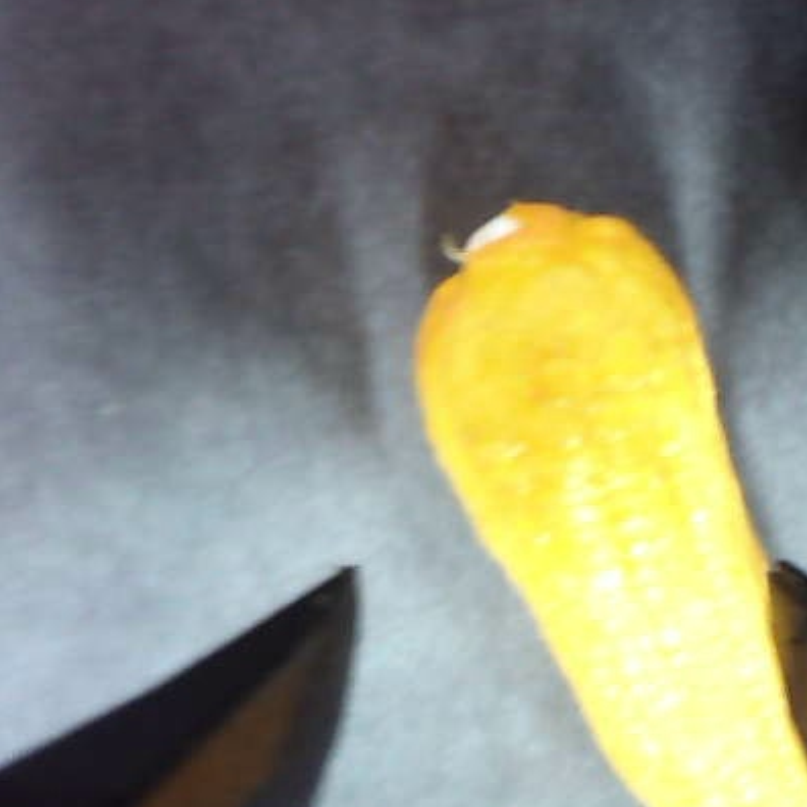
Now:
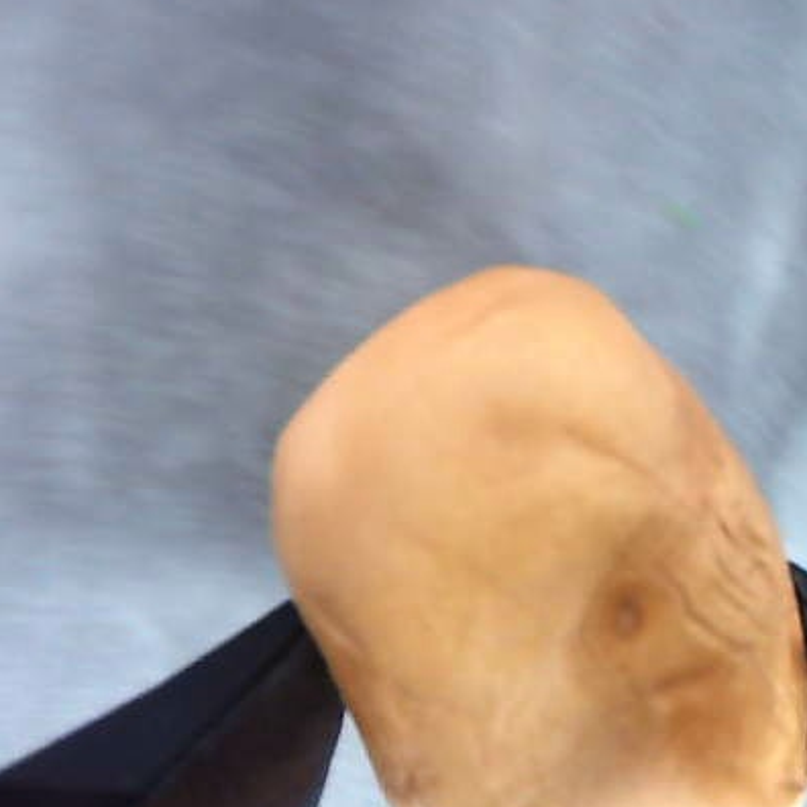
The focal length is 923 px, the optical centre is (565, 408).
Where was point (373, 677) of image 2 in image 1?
moved
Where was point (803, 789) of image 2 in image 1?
moved
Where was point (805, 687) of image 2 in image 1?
on the gripper
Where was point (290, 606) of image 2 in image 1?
on the gripper
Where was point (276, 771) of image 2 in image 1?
on the gripper
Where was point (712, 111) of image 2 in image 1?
out of view
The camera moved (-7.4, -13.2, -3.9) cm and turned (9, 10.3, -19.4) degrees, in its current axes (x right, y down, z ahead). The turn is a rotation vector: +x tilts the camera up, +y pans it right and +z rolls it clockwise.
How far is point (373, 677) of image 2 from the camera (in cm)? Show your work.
Match in image 1: it moved, so can't triangulate
Depth by eye ~ 9.4 cm
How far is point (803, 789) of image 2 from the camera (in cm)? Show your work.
Match in image 1: it moved, so can't triangulate
Depth by eye ~ 10.4 cm
